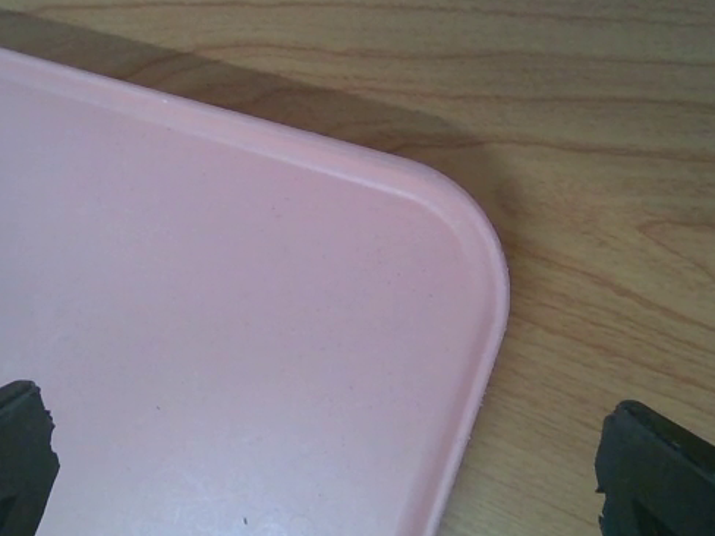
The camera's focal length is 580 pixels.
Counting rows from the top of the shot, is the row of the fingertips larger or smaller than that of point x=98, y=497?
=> smaller
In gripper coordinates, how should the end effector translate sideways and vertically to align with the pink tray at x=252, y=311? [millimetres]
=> 24 mm to the left; 28 mm down
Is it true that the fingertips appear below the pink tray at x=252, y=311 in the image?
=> yes
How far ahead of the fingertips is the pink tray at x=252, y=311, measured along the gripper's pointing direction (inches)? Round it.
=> approx. 3 in
